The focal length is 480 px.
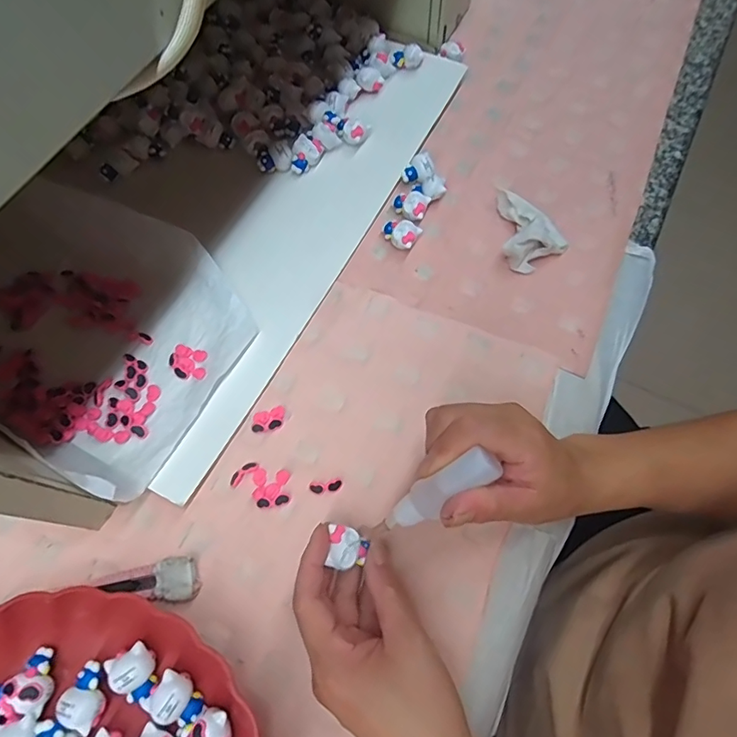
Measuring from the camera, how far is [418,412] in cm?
37.7

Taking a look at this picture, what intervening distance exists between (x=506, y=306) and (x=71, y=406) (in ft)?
1.160

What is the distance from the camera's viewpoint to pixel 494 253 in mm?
431

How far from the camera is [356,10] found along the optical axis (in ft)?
1.846

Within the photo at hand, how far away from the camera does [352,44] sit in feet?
1.728

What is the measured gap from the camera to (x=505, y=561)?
1.083 feet

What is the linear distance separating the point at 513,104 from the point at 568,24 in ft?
0.505

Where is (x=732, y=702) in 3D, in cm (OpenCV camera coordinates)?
(16.8, 15.4, 22.2)

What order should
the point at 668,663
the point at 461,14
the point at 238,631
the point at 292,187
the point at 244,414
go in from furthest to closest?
the point at 461,14, the point at 292,187, the point at 244,414, the point at 238,631, the point at 668,663

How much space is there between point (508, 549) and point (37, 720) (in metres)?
0.308

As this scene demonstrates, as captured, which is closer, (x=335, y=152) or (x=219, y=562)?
(x=219, y=562)

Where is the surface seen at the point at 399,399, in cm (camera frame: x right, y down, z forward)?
(2.5, 2.5, 38.2)

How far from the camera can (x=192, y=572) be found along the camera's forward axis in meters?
0.321

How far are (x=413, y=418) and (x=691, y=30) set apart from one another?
595 millimetres

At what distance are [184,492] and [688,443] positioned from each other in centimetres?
35.5

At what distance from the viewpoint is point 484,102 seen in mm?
528

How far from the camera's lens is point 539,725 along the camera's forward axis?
1.125 ft

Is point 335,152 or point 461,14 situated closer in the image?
point 335,152

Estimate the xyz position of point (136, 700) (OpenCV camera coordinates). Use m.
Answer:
(-0.141, 0.202, 0.295)

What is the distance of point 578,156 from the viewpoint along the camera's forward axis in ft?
1.595

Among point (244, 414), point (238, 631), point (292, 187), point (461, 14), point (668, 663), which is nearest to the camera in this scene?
point (668, 663)

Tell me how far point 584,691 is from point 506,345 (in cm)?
25.0

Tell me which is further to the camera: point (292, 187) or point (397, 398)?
point (292, 187)
